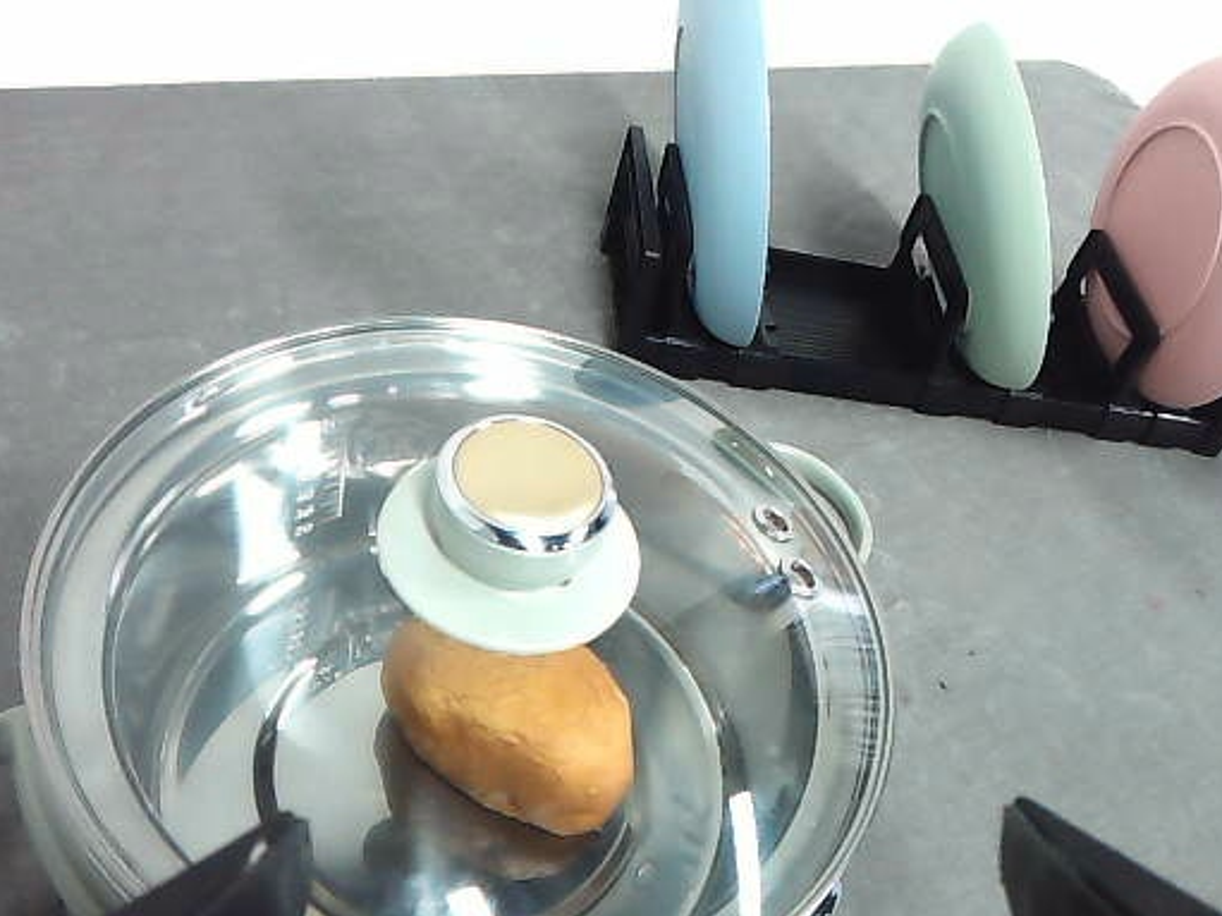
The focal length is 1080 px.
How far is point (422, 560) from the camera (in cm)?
28.2
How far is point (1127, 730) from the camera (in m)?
0.545
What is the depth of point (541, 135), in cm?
74.8
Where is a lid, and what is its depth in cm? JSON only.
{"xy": [214, 615], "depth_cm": 35.5}
